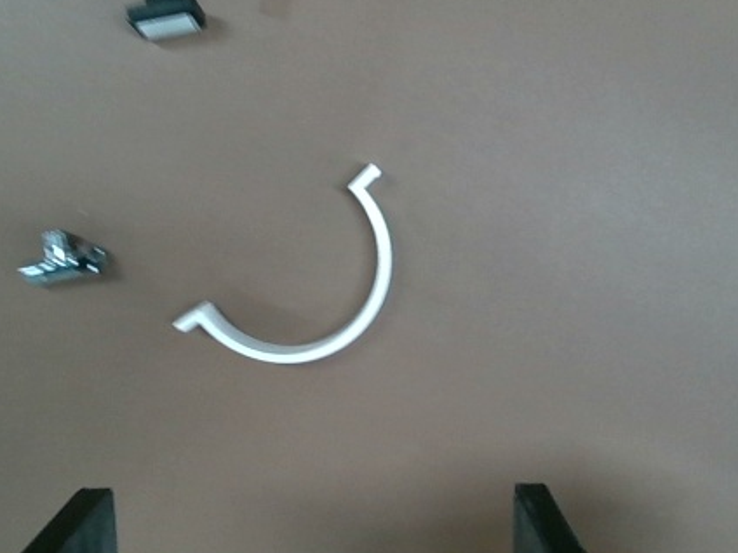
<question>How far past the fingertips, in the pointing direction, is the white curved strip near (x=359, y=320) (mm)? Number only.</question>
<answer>354</answer>
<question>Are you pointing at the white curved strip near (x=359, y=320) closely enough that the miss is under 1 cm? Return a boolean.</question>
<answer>False</answer>
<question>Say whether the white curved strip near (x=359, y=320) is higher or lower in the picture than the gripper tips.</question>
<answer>Higher</answer>
